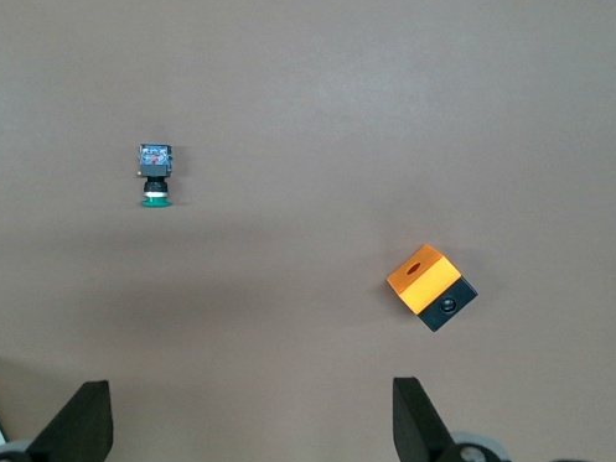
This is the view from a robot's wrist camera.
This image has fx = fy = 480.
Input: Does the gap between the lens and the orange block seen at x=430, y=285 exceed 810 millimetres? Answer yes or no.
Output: No
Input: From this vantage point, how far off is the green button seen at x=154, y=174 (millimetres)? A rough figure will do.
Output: 587 millimetres
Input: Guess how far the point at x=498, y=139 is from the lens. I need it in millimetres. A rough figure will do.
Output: 626 millimetres
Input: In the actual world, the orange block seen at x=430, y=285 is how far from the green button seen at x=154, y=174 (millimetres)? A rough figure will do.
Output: 363 millimetres
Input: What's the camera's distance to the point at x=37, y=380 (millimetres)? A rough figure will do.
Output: 658 millimetres
